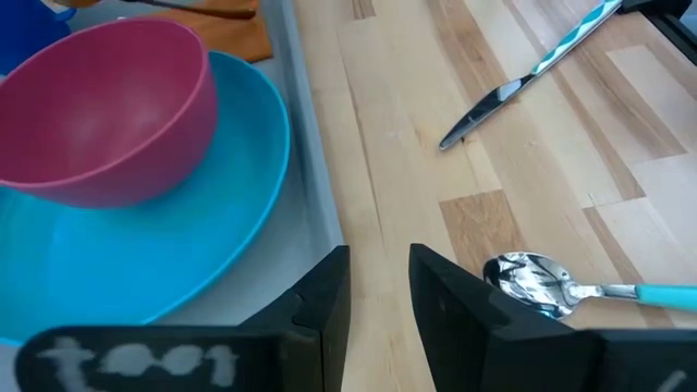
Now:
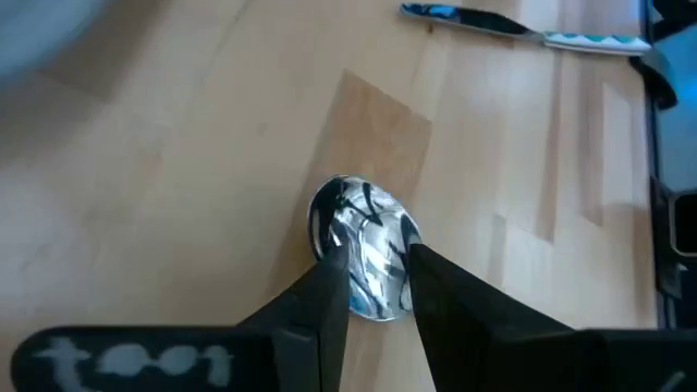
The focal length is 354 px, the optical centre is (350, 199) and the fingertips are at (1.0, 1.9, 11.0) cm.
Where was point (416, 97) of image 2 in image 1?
[483, 183]
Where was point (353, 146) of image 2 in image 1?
[471, 238]
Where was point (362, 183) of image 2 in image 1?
[498, 257]
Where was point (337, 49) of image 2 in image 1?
[427, 196]
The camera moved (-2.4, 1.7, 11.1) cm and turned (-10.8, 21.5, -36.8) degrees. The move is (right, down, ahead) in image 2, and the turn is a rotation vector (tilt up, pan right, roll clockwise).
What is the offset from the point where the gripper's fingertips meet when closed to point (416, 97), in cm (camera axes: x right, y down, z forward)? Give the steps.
Match in image 1: (483, 183)
Lens distortion: small
With the camera's turn undone = (483, 183) rotated by (10.8, -21.5, 36.8) degrees = (358, 161)
Disparity in y = 161 - 97 = 64 px
Pixels from centre = 161 - 199 = -38 px
Depth = (focal length × move down - pixels from centre × move ahead) / disparity = (354 × 1.7 - (-38) × 11.1) / 64 = (601.8 - (-421.8)) / 64 = 1023.6 / 64 = 16.0 cm
Right of the camera = (x - centre x) × depth / focal length = (416 - 350) × 16.0 / 354 = 3.0 cm
Down from the camera = (y - centre y) × depth / focal length = (97 - 199) × 16.0 / 354 = -4.6 cm
Offset = (right, down, depth) - fingertips = (3.0, -4.6, 16.0) - (1.0, 1.9, 11.0) = (2.0, -6.5, 5.0) cm
Would closing now pinch that exact spot? no
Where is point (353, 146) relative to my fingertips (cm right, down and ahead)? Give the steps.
Match in image 1: (471, 238)
Lens distortion: small
With the camera's turn undone = (471, 238) rotated by (10.8, -21.5, 36.8) degrees = (317, 195)
Disparity in y = 195 - 146 = 49 px
Pixels from centre = 195 - 199 = -4 px
Depth = (focal length × move down - pixels from centre × move ahead) / disparity = (354 × 1.7 - (-4) × 11.1) / 49 = (601.8 - (-44.4)) / 49 = 646.2 / 49 = 13.2 cm
Right of the camera = (x - centre x) × depth / focal length = (353 - 350) × 13.2 / 354 = 0.1 cm
Down from the camera = (y - centre y) × depth / focal length = (146 - 199) × 13.2 / 354 = -2.0 cm
Offset = (right, down, depth) - fingertips = (0.1, -2.0, 13.2) - (1.0, 1.9, 11.0) = (-0.9, -3.9, 2.2) cm
Would closing now pinch that exact spot? no
